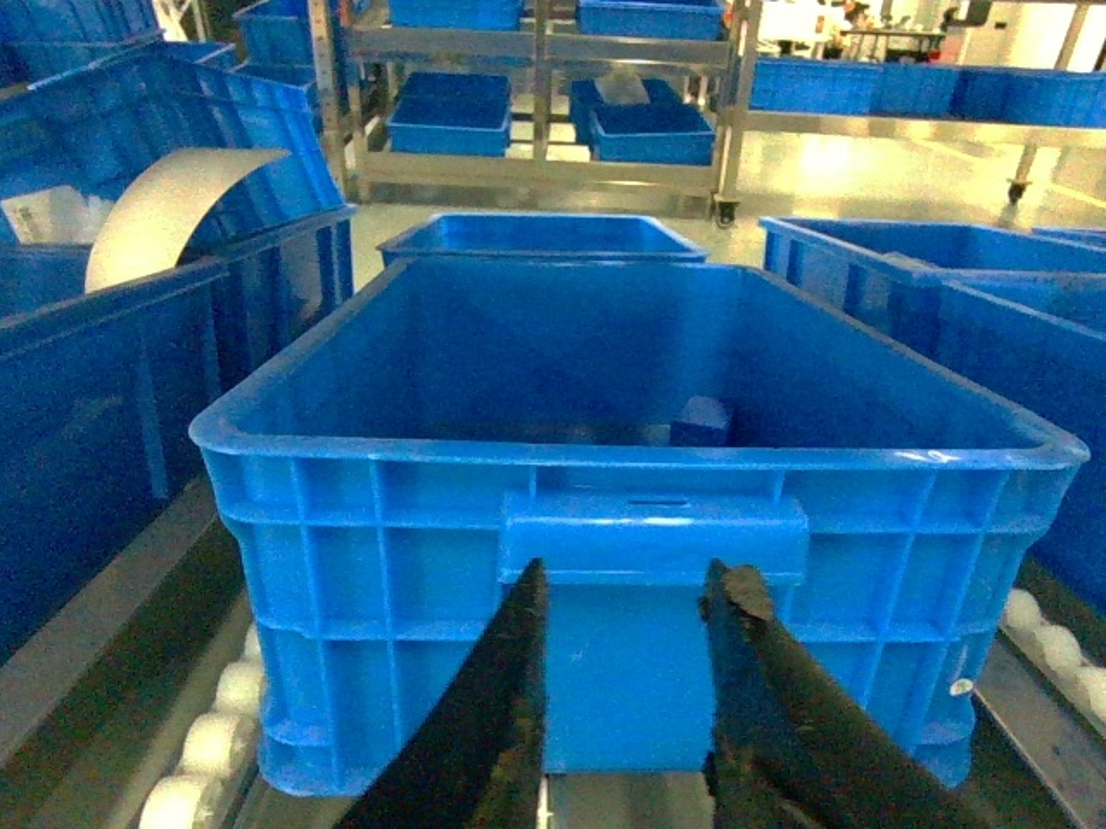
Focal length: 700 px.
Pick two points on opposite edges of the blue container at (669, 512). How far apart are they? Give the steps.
True size ≈ 29.1 cm
Edge pixels: (233, 533), (1062, 494)
Size in the image = √((1062 − 233)² + (533 − 494)²) = 830 px
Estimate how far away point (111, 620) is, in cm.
36.1
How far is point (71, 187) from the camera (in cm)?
60.2
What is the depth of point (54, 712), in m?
0.307
